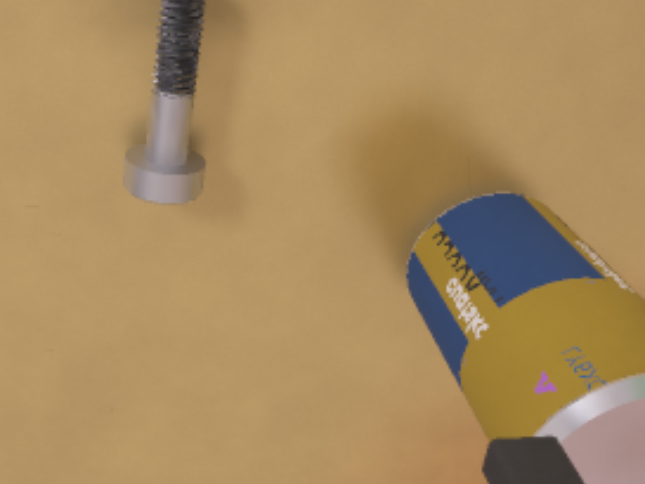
(1) Check whether the distance from the camera to the bolt @ (x=171, y=102) exceeds 10 centimetres.
Solution: yes
(2) Check whether the distance from the camera to the point at (x=284, y=79) exceeds 64 centimetres.
Solution: no
(3) Check whether the distance from the camera to the can @ (x=577, y=360) exceeds 36 centimetres.
Solution: no
(4) Check whether the distance from the camera to the point at (x=480, y=459) exceeds 60 centimetres.
Solution: no
(5) Check whether the distance from the camera to the point at (x=270, y=312) exceeds 20 centimetres.
Solution: yes
(6) Check whether the distance from the camera to the point at (x=74, y=185) exceeds 18 centimetres.
Solution: yes
(7) What distance separates the bolt @ (x=171, y=102) from the can @ (x=577, y=360)?
Solution: 15 centimetres
